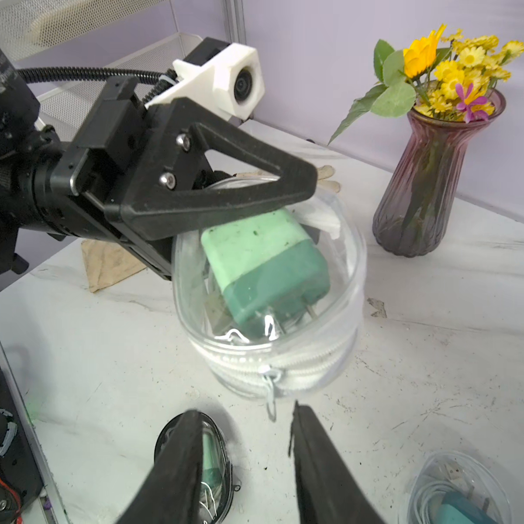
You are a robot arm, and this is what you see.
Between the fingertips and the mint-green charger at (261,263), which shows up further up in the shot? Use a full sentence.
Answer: In the shot, the mint-green charger at (261,263) appears further up.
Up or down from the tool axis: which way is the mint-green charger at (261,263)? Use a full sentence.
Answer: In the gripper frame, pointing straight at the mint-green charger at (261,263) requires the gripper to move up.
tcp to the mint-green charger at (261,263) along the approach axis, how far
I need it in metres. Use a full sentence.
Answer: The axial distance from the jaws to the mint-green charger at (261,263) is 0.039 metres.
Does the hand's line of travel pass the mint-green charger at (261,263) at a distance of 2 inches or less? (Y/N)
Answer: Y
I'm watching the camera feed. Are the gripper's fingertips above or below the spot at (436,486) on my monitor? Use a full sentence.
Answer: The gripper's fingertips appear above the spot at (436,486) in the 2D image.
